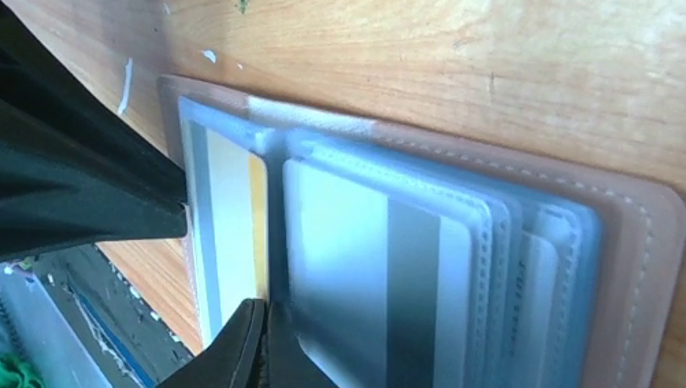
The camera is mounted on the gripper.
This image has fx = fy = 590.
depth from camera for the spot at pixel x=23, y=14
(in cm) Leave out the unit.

30

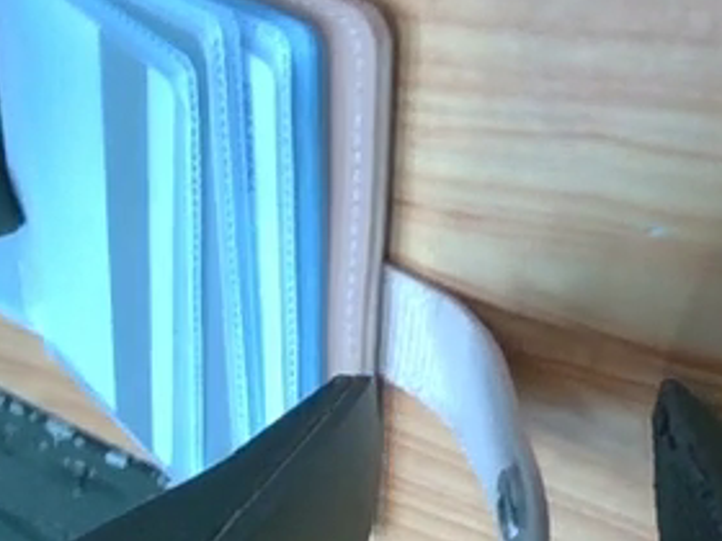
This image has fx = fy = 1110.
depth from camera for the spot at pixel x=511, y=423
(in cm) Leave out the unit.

16

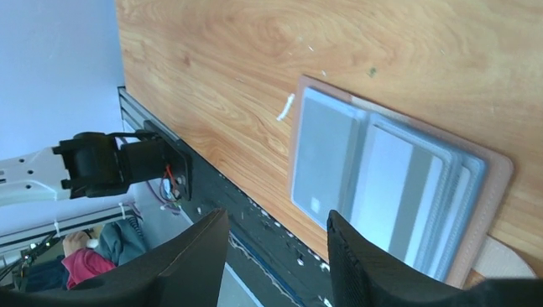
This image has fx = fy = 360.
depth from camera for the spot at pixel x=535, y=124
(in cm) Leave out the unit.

15

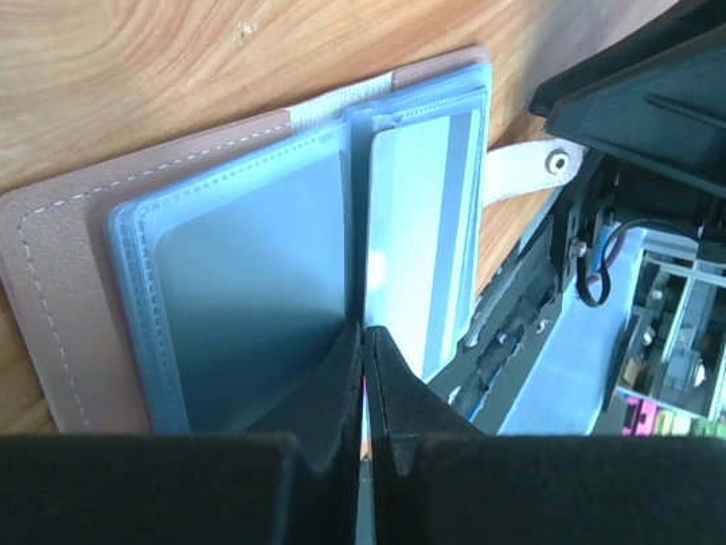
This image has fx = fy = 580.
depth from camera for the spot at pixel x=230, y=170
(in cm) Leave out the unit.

10

